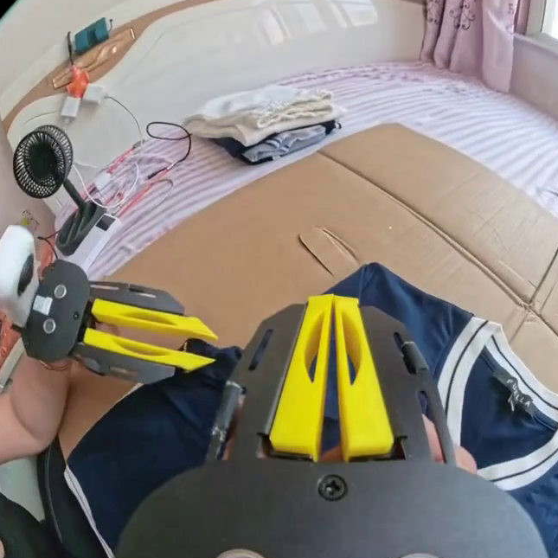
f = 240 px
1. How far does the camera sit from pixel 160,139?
Roughly 1344 mm
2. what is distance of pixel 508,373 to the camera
Roughly 314 mm
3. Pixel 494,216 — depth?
Roughly 549 mm
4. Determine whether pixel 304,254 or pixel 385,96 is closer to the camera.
Pixel 304,254
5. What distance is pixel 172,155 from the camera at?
Roughly 1228 mm
